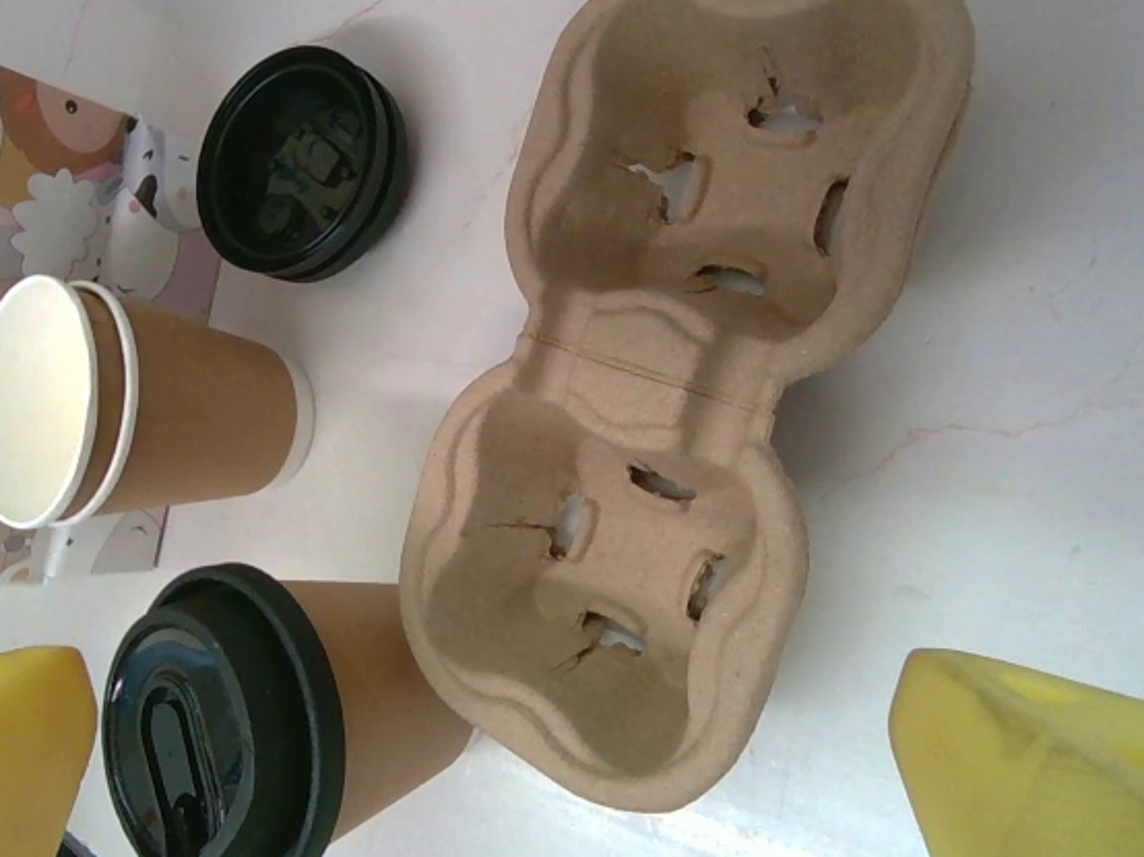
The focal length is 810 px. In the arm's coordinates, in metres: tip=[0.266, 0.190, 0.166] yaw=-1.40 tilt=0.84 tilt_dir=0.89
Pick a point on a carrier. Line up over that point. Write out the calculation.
Carrier: at (672, 360)
Going straight down, the gripper lands at: (768, 605)
Gap right in the image ≈ -0.021 m
Gap up in the image ≈ 0.056 m
Image right, in the arm's axes = (cos(yaw), sin(yaw)) = (cos(-1.40), sin(-1.40)) = (0.170, -0.985)
Image up, in the arm's axes = (-sin(yaw), cos(yaw)) = (0.985, 0.170)
Move = gap right × image right + gap up × image up = -0.021 × (0.170, -0.985) + 0.056 × (0.985, 0.170) = (0.052, 0.030) m
Goal = tip + move = (0.266, 0.190) + (0.052, 0.030) = (0.318, 0.220) m
Length of the move = √(0.052² + 0.030²) = 0.060 m
Lined up before moving (within 0.02 m)? 0.060 ≥ 0.02, so no
